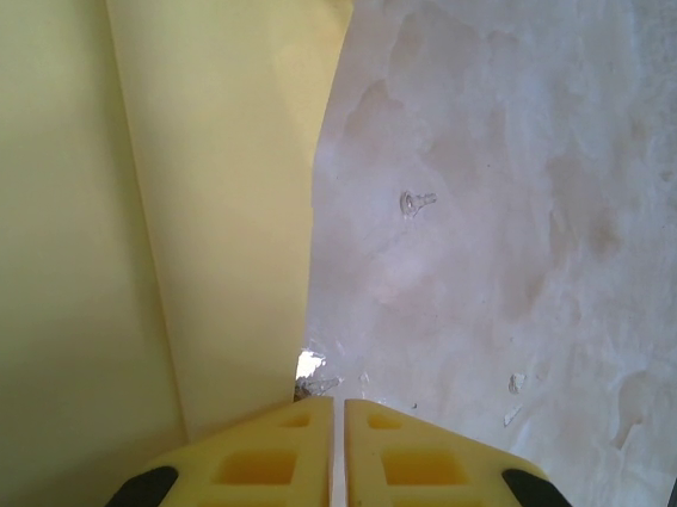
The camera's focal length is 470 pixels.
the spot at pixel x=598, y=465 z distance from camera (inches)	7.3
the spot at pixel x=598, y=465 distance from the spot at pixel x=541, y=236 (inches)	3.9
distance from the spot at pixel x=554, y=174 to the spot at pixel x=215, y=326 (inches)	5.4
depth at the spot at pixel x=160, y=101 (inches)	3.0
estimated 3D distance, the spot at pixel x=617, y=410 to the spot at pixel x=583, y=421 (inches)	1.3
